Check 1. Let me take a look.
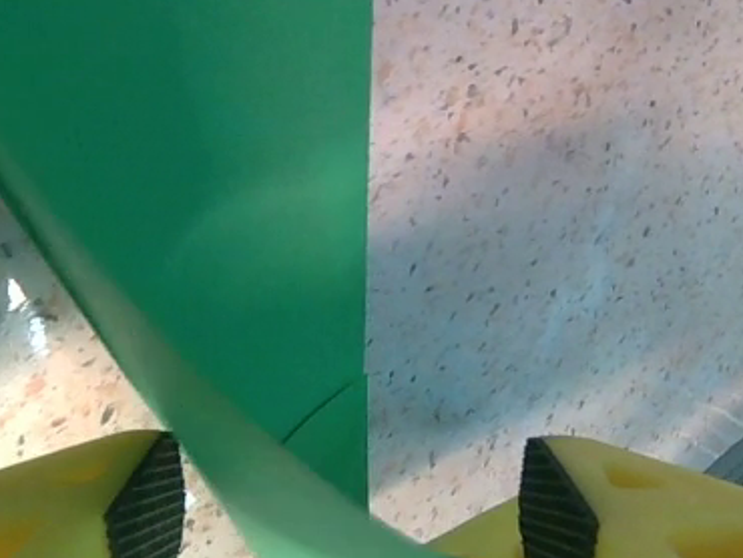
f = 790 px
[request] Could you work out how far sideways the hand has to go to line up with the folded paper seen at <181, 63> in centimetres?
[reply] About 2.3 cm left.
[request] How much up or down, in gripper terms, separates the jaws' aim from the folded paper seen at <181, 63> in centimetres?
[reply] Roughly 4.0 cm up.
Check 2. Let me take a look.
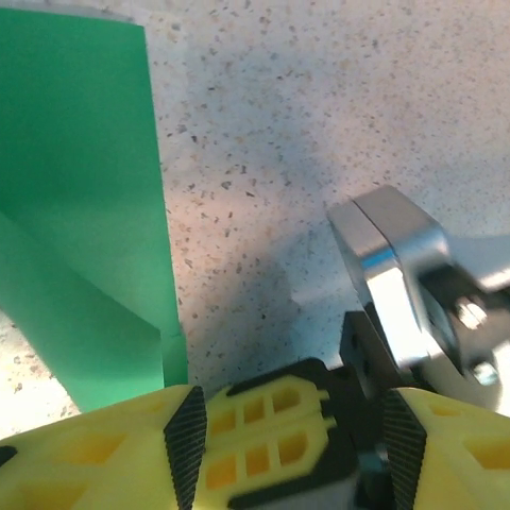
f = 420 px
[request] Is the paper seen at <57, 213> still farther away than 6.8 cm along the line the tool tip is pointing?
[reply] No
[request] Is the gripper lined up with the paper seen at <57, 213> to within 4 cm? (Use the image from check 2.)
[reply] No
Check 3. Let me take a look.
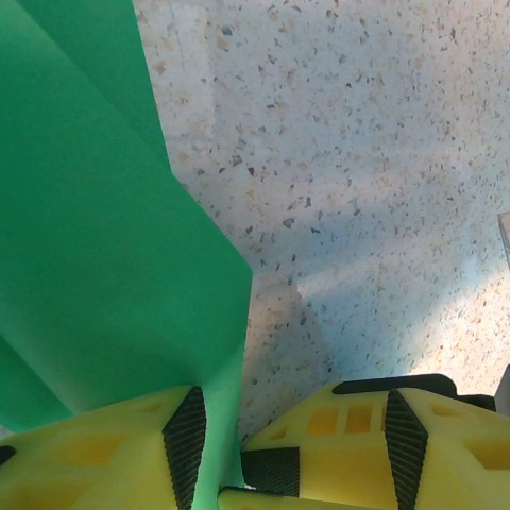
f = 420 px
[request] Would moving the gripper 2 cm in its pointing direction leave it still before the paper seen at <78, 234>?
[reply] No
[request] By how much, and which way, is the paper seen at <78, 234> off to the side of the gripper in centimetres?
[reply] Around 4.3 cm left.
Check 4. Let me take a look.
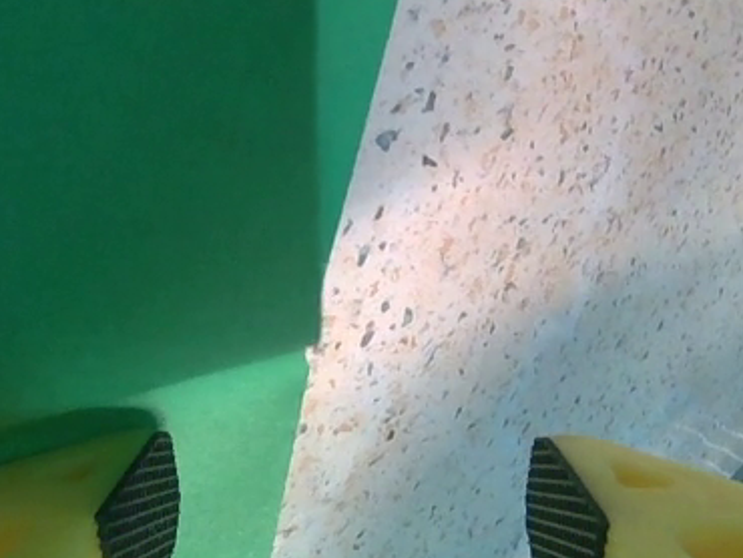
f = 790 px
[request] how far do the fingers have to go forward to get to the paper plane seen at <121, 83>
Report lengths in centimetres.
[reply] About 0.6 cm along the axis.
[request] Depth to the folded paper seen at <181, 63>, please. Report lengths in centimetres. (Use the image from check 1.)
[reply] It's about 10.3 cm away.
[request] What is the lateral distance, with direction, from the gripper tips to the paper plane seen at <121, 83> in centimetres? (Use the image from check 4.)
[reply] 2.3 cm left or so.
